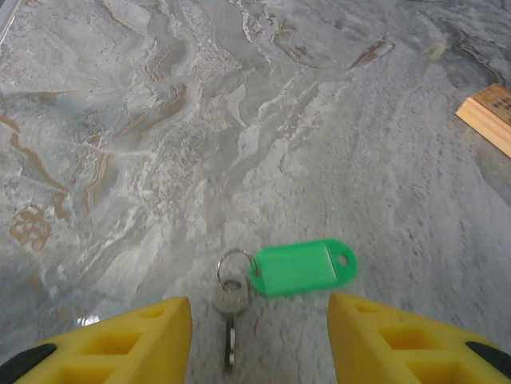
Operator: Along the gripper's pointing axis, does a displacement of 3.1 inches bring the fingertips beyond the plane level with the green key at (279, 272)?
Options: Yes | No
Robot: Yes
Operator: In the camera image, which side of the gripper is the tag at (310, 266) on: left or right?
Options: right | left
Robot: right
